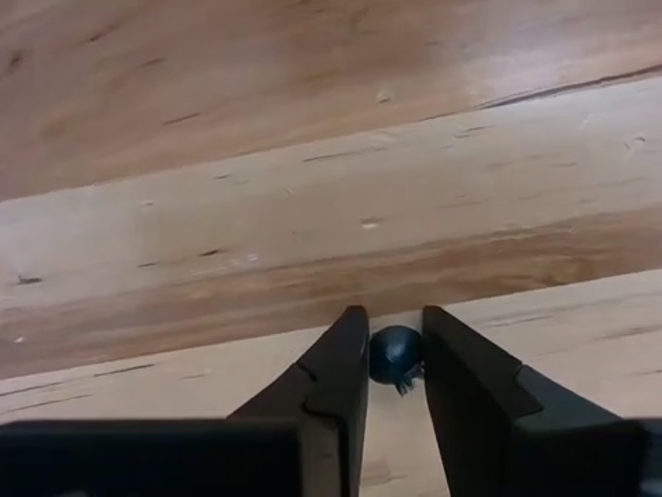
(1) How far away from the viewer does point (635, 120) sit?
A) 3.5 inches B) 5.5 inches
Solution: A
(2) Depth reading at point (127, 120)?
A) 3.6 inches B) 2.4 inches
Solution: A
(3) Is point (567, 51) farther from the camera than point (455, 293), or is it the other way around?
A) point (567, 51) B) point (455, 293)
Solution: B
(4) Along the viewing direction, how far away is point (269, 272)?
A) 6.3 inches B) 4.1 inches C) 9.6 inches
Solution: B
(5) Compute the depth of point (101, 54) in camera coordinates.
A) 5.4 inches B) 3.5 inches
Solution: B
